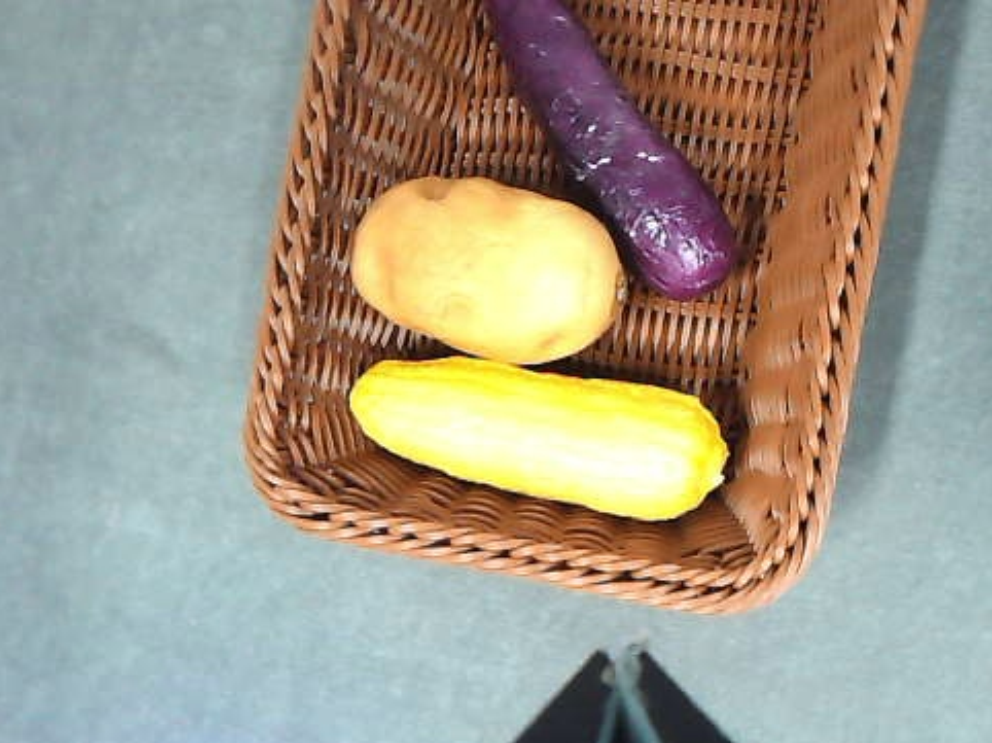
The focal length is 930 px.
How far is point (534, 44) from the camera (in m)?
0.314
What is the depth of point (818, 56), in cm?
33.9
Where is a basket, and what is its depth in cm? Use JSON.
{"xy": [776, 93], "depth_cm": 34.6}
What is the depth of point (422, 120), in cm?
34.3
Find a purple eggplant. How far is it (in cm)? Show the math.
Pixel: (667, 221)
Opposite edges: (567, 167), (641, 115)
Apparent span = √((641 − 567)² + (167 − 115)²) = 90 px
True span ≈ 3.0 cm
Depth = focal length × true span / apparent span = 930 × 3.0 / 90 = 31.0 cm
